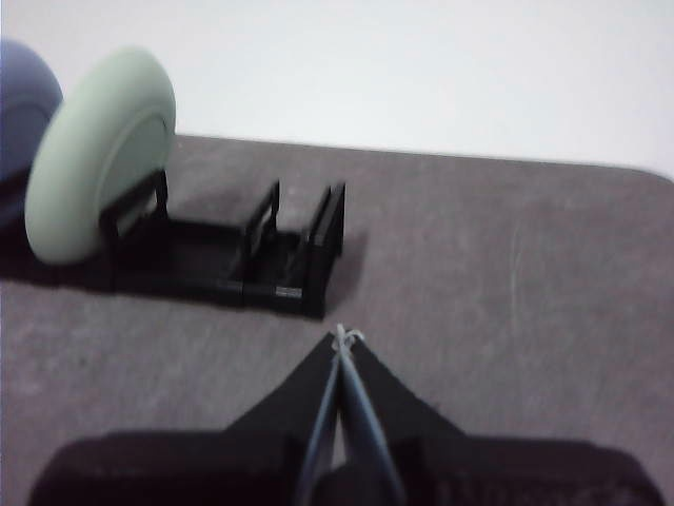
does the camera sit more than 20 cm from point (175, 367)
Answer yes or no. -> Yes
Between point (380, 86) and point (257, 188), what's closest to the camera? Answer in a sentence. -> Point (257, 188) is nearer the lens.
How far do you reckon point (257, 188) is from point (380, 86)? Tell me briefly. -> Estimated: 25.8 cm.
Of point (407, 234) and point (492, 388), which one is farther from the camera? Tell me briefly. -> Looks like point (407, 234).
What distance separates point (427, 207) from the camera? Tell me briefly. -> Looks like 58.3 cm.
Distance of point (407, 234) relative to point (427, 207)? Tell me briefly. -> About 8.0 cm.
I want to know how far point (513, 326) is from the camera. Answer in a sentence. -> It's 39.2 cm away.
